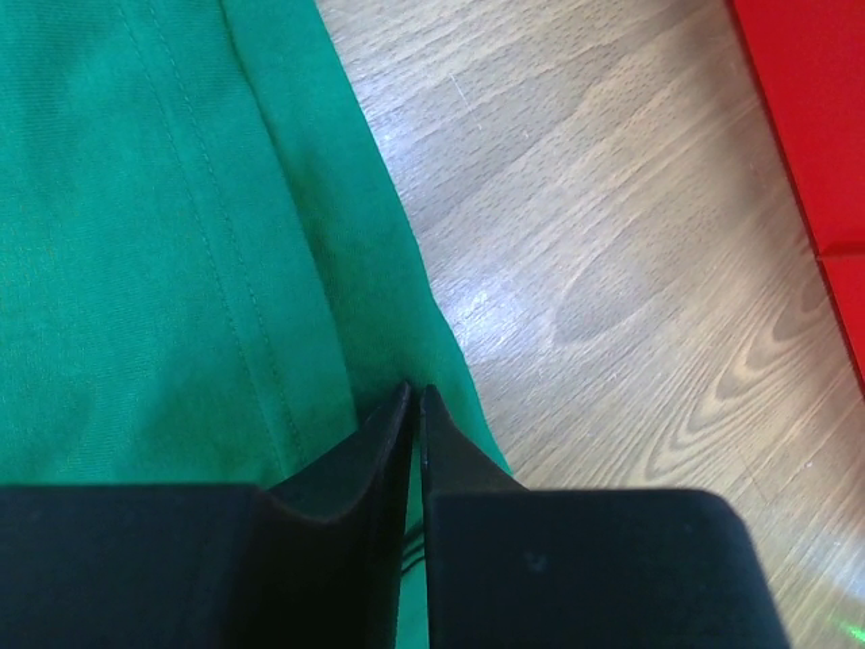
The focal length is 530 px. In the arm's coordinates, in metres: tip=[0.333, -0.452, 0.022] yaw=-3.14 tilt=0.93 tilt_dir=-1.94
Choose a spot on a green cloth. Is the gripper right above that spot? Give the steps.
Green cloth: at (164, 244)
Spot straight below the gripper: (413, 397)
Error right in the image ≈ -0.062 m
Error up in the image ≈ 0.039 m
Image right, in the arm's axes = (cos(yaw), sin(yaw)) = (cos(-3.14), sin(-3.14)) = (-1.000, -0.002)
Image up, in the arm's axes = (-sin(yaw), cos(yaw)) = (0.002, -1.000)
Move = error right · image right + error up · image up = -0.062 · (-1.000, -0.002) + 0.039 · (0.002, -1.000) = (0.062, -0.039) m
Goal = tip + move = (0.333, -0.452) + (0.062, -0.039) = (0.395, -0.491) m
Length of the move = √(0.062² + (-0.039)²) = 0.073 m
Lined up (within 0.02 m)? 0.073 ≥ 0.02, so no
